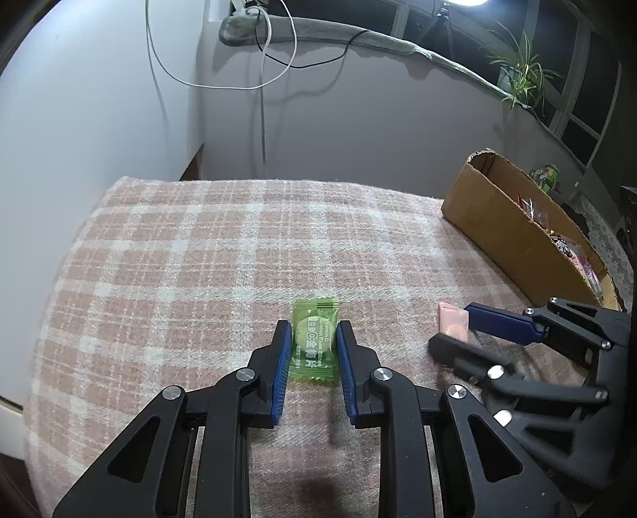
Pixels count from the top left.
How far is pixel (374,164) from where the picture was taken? 61.6 cm
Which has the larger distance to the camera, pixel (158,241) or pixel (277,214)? pixel (277,214)
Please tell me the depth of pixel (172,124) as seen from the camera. 32.5 cm
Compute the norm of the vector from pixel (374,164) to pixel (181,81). 51.3 cm
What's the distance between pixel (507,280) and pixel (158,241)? 29.5 cm
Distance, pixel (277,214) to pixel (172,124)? 33.8 cm
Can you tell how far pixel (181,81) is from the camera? 28.9 cm
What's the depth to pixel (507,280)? 17.8 cm
